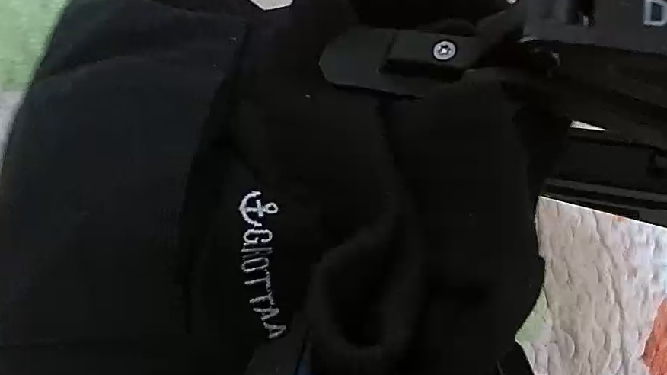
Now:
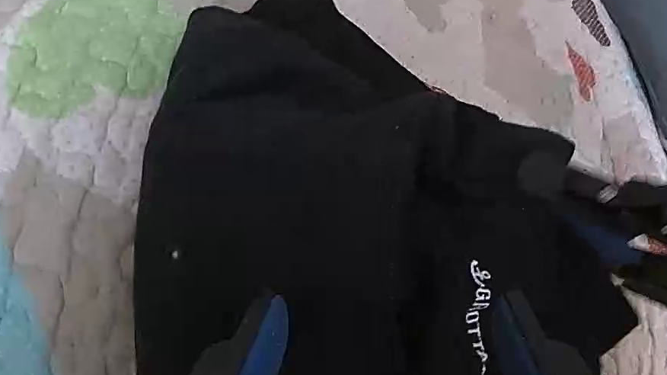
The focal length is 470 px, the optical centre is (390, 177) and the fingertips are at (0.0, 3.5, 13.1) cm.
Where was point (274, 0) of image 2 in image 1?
out of view
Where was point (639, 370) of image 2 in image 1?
[606, 344]
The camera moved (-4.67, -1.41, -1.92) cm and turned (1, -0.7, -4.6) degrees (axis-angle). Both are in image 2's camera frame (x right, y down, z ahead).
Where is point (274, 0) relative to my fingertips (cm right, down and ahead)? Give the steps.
Match in image 1: out of view, so can't triangulate
Estimated depth: about 19.9 cm
Right of the camera: about -5.3 cm
Down from the camera: about -8.1 cm
From the fingertips = (right, down, depth) - fingertips = (-5.3, -8.1, 19.9) - (0.0, 3.5, 13.1) = (-5.3, -11.6, 6.8) cm
Between the fingers? no
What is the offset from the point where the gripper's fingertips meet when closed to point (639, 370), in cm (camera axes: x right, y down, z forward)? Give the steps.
Match in image 1: (606, 344)
Lens distortion: too large to triangulate
Estimated depth: about 28.8 cm
Right of the camera: about 18.3 cm
Down from the camera: about 14.0 cm
From the fingertips = (right, down, depth) - fingertips = (18.3, 14.0, 28.8) - (0.0, 3.5, 13.1) = (18.3, 10.5, 15.7) cm
Between the fingers? no
